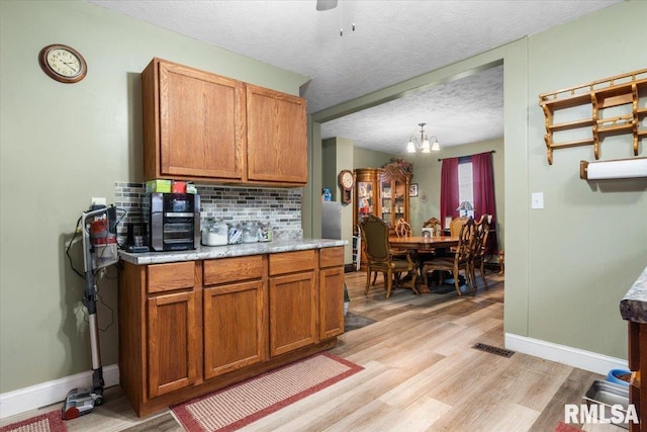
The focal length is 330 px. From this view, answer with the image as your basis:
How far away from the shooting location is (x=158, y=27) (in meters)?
2.42

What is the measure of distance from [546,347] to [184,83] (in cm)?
324

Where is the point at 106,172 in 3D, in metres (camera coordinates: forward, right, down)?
(2.22, -1.46, -0.29)

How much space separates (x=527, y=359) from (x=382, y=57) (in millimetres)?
2700

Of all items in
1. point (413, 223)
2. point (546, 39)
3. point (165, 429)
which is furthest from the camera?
point (413, 223)

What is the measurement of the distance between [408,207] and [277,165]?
5.49m

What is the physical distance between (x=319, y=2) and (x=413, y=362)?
248cm

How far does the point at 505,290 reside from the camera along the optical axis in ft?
8.95

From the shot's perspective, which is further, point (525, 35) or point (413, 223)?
point (413, 223)

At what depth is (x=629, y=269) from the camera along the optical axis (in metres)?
2.16

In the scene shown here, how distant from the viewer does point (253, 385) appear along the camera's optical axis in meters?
2.13

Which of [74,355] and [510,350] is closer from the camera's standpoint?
[74,355]

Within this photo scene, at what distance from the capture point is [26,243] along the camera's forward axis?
1946 millimetres

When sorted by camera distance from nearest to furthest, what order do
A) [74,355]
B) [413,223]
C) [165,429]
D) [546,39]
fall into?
[165,429] < [74,355] < [546,39] < [413,223]

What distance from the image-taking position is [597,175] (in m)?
2.14

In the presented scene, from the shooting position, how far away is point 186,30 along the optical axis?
2469 millimetres

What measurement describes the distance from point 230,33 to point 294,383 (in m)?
2.55

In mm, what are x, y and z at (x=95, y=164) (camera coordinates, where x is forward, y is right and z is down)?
(2174, -1503, -340)

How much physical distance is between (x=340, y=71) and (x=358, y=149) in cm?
414

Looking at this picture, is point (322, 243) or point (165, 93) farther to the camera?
point (322, 243)

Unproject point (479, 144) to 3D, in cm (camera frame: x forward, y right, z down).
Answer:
(662, 313, -144)

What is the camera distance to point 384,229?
13.9 feet

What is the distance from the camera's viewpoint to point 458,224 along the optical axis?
19.1ft
